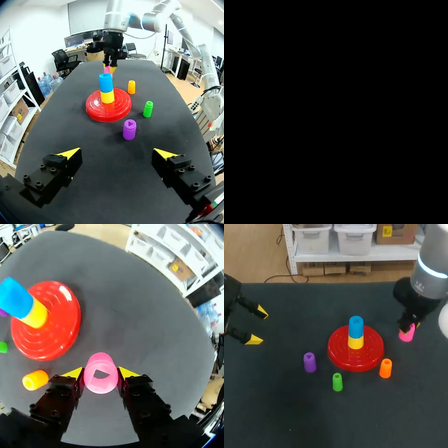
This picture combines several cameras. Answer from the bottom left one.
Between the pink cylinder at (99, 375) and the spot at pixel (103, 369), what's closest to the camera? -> spot at pixel (103, 369)
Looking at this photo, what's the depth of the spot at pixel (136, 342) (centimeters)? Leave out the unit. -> 19.6
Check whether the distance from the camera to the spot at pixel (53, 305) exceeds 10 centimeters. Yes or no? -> Yes
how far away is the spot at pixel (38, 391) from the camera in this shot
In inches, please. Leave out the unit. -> 5.8
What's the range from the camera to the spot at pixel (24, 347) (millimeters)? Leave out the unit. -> 135
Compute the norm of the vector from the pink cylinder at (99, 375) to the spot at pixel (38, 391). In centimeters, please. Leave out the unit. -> 14.8
